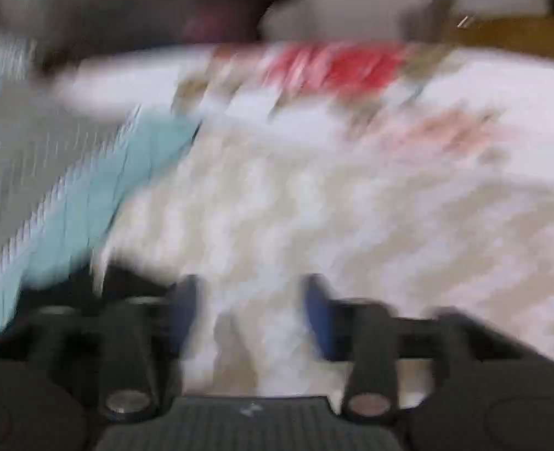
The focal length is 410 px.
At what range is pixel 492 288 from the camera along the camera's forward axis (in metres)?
0.17

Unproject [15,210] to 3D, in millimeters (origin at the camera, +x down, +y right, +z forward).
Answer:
(-10, -252, 338)

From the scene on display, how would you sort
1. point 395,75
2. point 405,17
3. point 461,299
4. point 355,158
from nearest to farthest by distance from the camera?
point 461,299 < point 355,158 < point 395,75 < point 405,17

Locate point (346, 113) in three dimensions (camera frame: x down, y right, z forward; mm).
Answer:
(-78, 50, 279)

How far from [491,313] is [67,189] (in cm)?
33.9

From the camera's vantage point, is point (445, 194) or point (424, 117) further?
point (424, 117)

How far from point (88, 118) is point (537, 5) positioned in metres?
1.31

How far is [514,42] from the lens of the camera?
1.06 m

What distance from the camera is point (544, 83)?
0.831 feet

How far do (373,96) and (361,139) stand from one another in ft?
0.17

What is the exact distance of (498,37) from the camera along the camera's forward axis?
3.595ft

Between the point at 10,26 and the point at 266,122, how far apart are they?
696 millimetres

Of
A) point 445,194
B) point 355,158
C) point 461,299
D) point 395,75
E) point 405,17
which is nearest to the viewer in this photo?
point 461,299

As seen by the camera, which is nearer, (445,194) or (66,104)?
(445,194)

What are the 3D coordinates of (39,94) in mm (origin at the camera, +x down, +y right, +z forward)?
(-172, -320, 466)

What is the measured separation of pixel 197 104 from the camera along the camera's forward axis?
35.4cm

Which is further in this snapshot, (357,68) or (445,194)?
(357,68)

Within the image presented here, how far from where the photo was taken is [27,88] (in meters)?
0.47

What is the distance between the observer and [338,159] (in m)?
0.25

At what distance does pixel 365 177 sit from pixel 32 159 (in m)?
0.35

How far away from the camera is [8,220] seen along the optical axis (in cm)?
33.1

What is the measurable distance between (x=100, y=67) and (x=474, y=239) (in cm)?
52.5

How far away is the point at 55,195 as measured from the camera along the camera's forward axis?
335 millimetres
